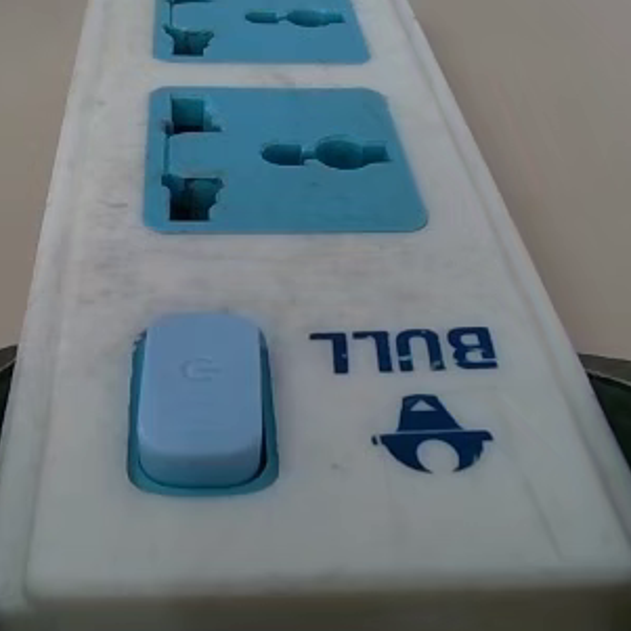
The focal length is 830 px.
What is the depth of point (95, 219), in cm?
9.0
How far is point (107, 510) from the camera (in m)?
0.06
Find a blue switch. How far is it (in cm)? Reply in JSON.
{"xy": [202, 424], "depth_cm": 6.7}
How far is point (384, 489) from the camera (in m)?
0.07
